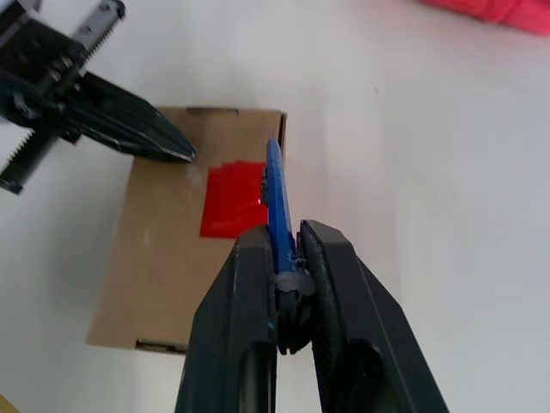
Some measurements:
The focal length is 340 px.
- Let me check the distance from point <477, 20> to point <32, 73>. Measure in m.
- 0.331 m
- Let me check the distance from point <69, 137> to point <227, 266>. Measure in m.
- 0.172 m
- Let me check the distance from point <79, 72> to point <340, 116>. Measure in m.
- 0.177 m
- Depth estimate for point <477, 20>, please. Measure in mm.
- 289 mm
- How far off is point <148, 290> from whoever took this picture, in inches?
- 6.5 in
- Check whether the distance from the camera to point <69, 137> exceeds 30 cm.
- No
